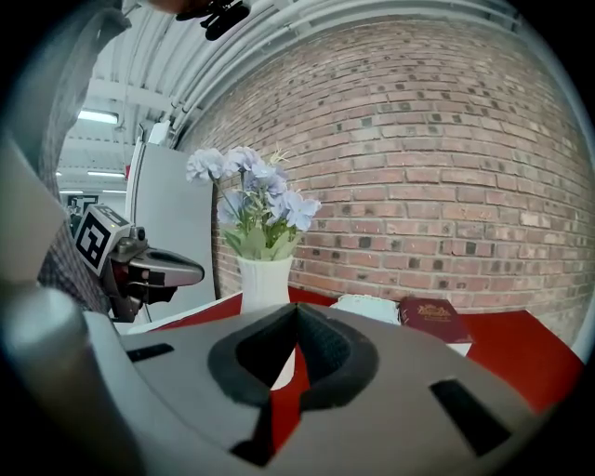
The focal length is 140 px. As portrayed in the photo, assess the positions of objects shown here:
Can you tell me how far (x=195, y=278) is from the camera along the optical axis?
0.173m

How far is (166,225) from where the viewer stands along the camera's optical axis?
649 mm

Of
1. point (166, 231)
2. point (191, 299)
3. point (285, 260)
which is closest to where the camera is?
point (285, 260)

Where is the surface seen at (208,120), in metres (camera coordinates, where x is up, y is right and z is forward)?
(1.312, -0.988, 1.151)

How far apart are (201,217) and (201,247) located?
0.688 feet

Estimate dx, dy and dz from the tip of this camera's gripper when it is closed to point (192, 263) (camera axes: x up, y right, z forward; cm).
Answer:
(1.3, -15.0, 7.6)

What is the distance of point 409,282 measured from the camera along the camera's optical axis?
38.7cm

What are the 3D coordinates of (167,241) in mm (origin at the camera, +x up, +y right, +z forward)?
(-26, -762, 659)

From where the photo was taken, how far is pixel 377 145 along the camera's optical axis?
413 mm

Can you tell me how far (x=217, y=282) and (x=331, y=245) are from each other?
0.999 meters

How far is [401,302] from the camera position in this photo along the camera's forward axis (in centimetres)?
37.8

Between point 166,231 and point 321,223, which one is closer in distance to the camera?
point 321,223

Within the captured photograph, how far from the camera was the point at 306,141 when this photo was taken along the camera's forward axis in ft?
1.849

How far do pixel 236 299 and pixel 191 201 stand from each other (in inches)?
27.99

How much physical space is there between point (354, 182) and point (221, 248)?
0.946 meters

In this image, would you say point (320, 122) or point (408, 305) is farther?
point (320, 122)

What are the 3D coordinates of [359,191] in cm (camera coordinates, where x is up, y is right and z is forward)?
(16.2, 22.5, 46.7)

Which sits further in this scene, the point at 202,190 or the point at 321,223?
the point at 202,190

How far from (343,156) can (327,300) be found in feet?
1.852

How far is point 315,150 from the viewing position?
1.783 ft

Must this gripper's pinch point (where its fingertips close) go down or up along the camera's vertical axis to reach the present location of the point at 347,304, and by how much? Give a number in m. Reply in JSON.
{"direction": "down", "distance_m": 0.154}

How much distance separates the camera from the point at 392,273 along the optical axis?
1.373 feet

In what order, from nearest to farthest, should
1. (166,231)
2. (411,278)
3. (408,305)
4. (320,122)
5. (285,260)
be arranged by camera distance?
(285,260)
(408,305)
(411,278)
(320,122)
(166,231)

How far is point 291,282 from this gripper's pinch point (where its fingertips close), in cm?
56.2

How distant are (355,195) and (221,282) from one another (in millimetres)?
1081

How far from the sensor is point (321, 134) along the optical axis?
1.718ft

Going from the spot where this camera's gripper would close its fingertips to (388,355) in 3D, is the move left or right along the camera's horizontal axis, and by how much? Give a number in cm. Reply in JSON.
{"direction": "right", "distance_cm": 4.3}
